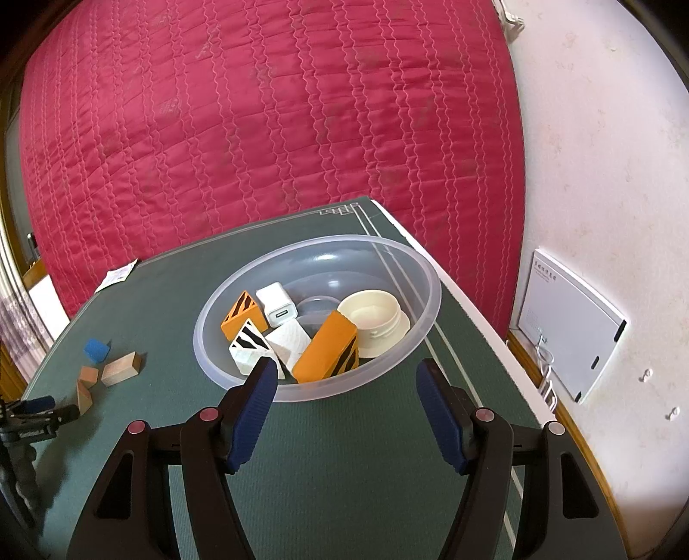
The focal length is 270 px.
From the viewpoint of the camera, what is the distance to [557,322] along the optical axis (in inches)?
24.50

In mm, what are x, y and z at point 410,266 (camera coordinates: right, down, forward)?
(66, -26, 265)

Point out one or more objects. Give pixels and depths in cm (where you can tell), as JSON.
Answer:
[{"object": "red quilted cover", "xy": [267, 121], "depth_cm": 48.0}, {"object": "cream lid", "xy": [375, 321], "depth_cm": 20.3}, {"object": "white charger", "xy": [278, 304], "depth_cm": 24.2}, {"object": "clear plastic bowl", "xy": [414, 267]}, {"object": "white box", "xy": [569, 332], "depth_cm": 56.9}]

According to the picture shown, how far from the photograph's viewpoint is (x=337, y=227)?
45.1cm

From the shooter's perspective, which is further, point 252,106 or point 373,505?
point 252,106

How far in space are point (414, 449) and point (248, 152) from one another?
0.615 m

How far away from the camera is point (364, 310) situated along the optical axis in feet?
0.704

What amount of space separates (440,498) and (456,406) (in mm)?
80

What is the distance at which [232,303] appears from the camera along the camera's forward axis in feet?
0.878

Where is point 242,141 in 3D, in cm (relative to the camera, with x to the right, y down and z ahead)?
(-23.1, -33.9, 49.6)

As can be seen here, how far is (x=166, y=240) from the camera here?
569 mm

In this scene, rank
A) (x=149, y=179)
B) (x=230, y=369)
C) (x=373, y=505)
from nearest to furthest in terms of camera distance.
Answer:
(x=373, y=505) < (x=230, y=369) < (x=149, y=179)

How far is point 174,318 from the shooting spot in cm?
30.4

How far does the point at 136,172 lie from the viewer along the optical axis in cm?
47.0

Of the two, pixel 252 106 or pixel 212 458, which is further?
pixel 252 106

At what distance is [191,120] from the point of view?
440 millimetres

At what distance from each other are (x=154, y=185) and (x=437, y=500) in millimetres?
760

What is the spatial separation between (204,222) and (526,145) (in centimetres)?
91.7
